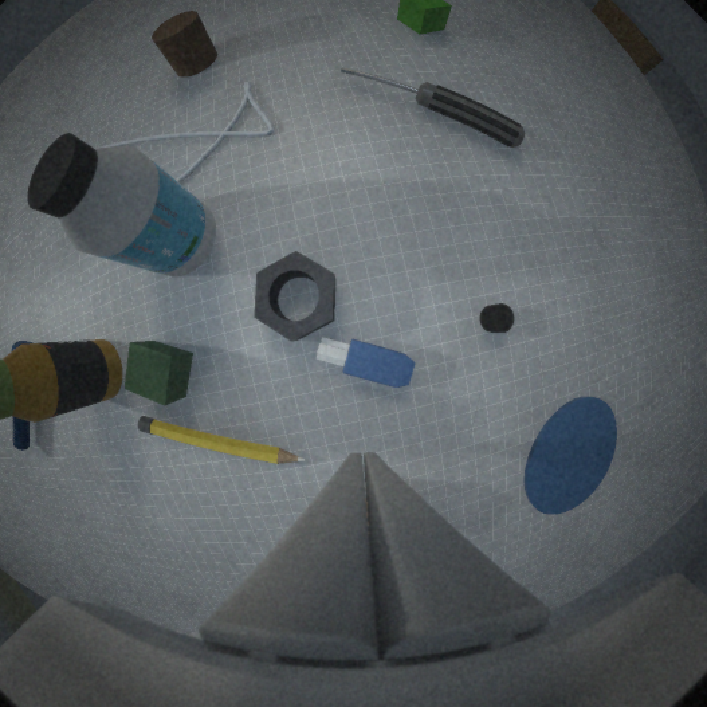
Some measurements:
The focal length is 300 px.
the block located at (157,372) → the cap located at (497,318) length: 185 mm
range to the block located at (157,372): 138 mm
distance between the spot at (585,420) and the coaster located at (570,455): 27 mm
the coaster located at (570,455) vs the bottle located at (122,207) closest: The bottle
